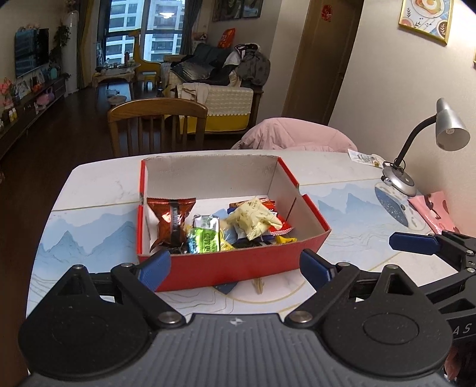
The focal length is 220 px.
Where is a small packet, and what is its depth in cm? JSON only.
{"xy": [171, 212], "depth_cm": 35.4}
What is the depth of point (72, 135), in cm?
200.0
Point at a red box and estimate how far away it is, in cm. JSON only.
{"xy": [219, 180], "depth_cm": 46.1}
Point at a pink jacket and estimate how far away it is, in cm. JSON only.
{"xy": [275, 133], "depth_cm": 88.5}
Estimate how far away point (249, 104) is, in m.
1.982
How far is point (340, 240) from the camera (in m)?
0.455
